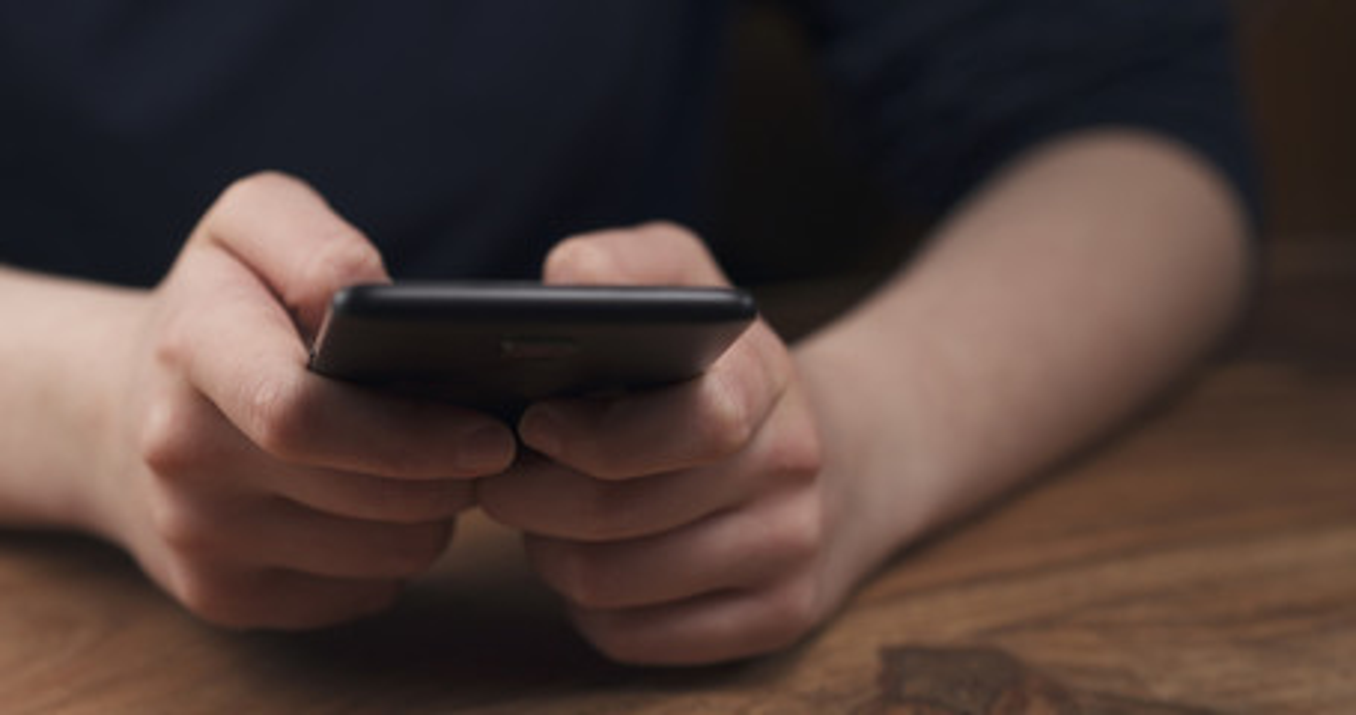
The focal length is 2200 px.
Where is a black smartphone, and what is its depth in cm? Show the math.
Position in the image: (526, 338)
Edges: (311, 350), (752, 320)
Size in the image = √((752 - 311)² + (350 - 320)²) = 442 px
Actual size ≈ 8.2 cm
Distance = focal length × actual size / size in the image = 2200 × 8.2 / 442 = 40.8 cm
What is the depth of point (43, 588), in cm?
57.2
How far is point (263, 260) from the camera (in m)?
0.50
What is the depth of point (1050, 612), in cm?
57.2
